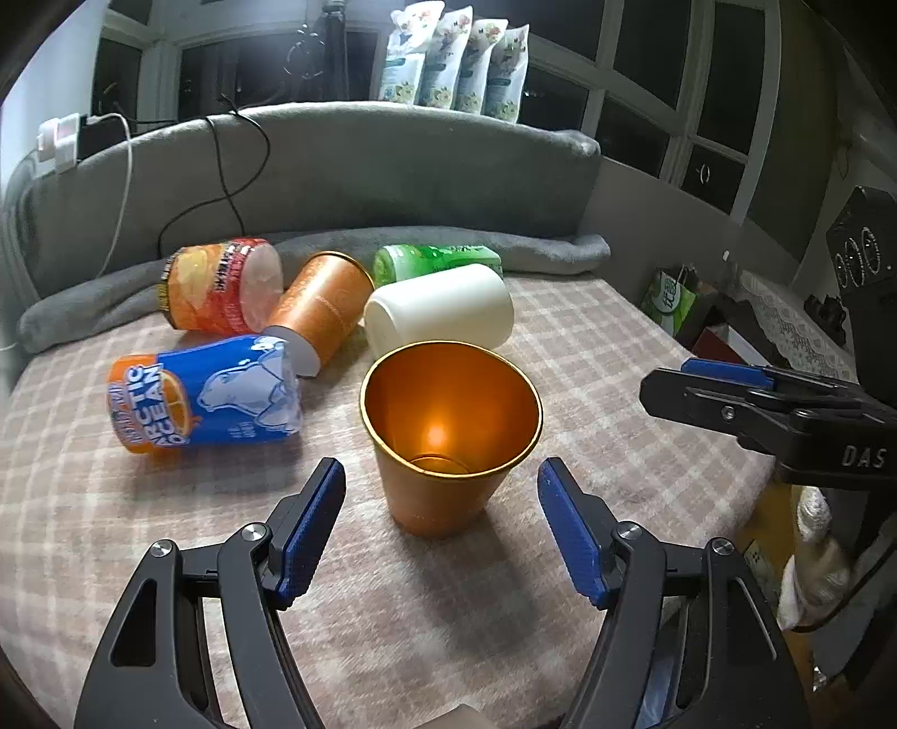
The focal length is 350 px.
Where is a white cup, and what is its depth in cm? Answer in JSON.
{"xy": [459, 304], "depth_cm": 23.3}
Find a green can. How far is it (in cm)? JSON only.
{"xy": [400, 262], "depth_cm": 27.7}
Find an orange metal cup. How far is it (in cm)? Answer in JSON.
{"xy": [322, 307], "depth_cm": 22.8}
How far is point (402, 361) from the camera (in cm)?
15.3
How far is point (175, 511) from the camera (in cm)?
14.5
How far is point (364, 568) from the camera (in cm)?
15.1
